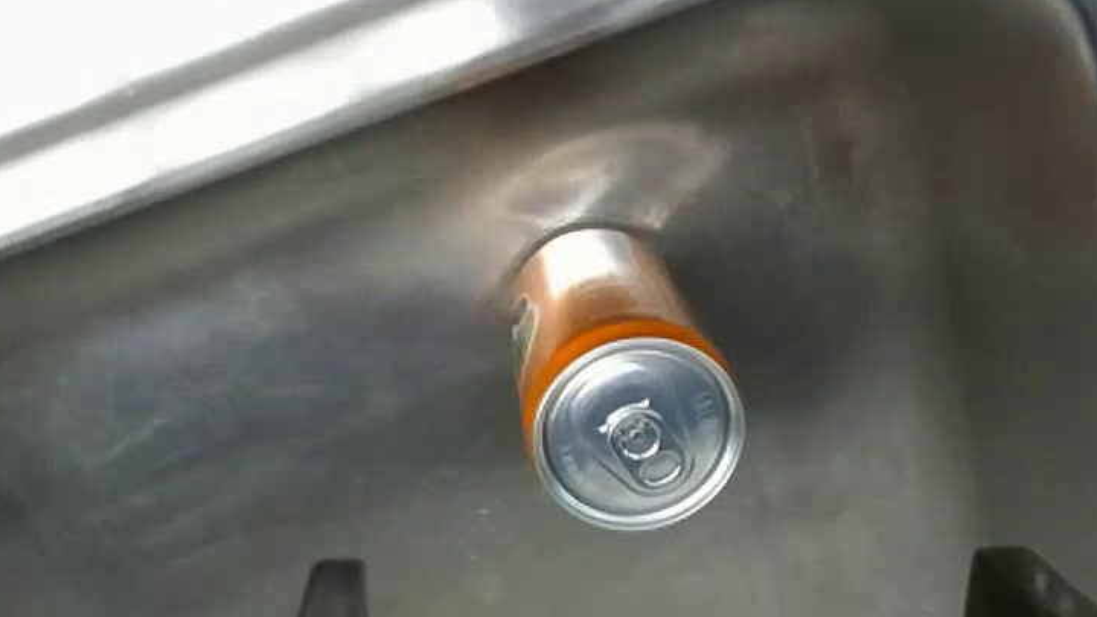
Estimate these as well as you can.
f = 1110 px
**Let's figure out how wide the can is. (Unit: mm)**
50 millimeters

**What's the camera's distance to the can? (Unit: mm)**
280 millimeters

